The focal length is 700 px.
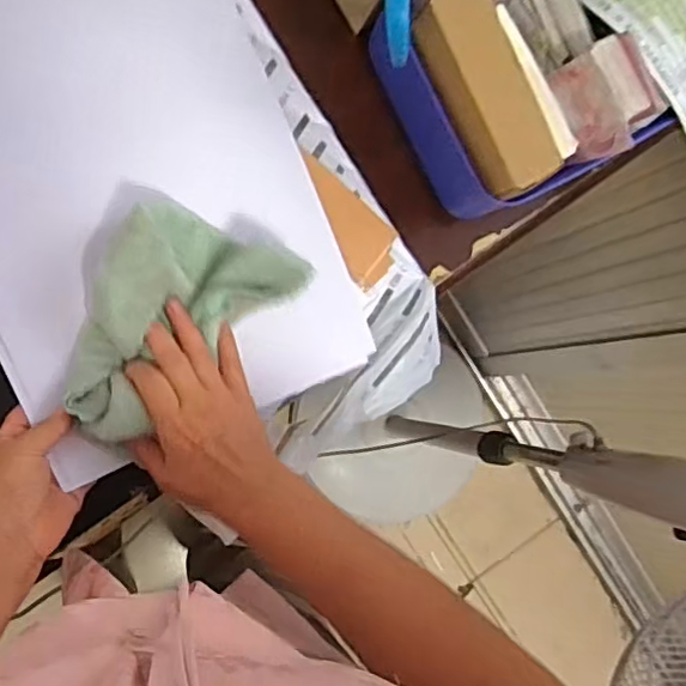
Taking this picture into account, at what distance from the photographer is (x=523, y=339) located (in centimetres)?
129.1

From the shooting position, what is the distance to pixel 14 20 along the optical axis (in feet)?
1.699

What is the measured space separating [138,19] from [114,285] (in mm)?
222

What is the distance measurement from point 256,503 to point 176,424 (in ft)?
0.252

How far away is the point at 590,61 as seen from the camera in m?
0.543

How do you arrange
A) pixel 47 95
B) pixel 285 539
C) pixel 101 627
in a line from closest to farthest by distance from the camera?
pixel 101 627 < pixel 285 539 < pixel 47 95

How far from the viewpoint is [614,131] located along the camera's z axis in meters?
0.553

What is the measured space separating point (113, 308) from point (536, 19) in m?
0.353

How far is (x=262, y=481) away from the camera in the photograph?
463 mm

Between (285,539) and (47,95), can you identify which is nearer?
(285,539)

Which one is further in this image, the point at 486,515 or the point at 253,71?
the point at 486,515

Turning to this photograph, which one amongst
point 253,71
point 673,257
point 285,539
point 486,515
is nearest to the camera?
point 285,539

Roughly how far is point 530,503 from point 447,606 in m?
1.057

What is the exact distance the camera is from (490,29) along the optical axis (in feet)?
1.709

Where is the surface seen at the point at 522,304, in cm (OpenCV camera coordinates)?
(26.8, -4.6, 120.1)

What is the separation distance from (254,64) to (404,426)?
33.50 inches

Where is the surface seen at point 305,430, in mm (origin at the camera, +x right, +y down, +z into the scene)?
(-33, 75, 576)

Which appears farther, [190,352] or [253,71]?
[253,71]

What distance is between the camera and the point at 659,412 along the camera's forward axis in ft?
4.003

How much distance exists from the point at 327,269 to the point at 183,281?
0.118 meters

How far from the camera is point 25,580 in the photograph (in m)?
0.409

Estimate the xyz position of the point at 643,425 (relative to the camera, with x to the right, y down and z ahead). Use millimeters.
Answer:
(476, 150, 1252)

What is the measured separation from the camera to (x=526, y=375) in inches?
55.58
